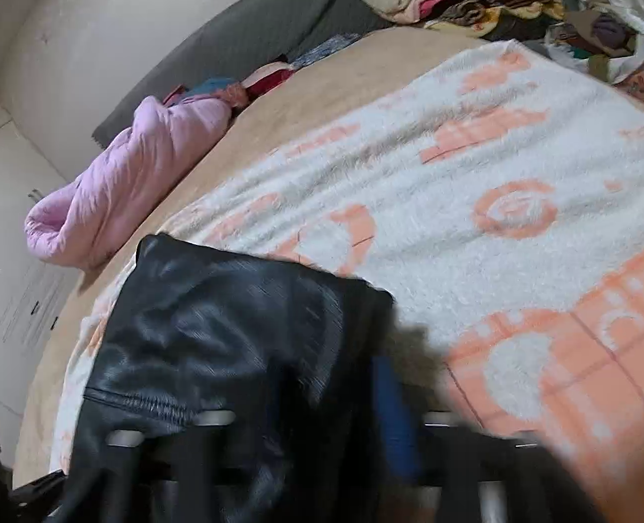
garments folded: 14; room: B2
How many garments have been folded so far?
So far, 14 garments have been folded.
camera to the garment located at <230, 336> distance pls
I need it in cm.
Approximately 13.2 centimeters
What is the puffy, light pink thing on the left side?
A quilted blanket or padded garment
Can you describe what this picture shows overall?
A dark, shiny leather-like item lies in front of a gripper on a large pale cloth with orange patterns. Behind it are a puffy pink item and piles of colourful fabric, with a grey padded surface along the back. The view is tilted, and a white wall shows in the upper left.
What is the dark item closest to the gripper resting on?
It is resting on a white blanket or towel with orange patterns.
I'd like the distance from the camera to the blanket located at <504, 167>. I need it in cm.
Approximately 20.8 centimeters
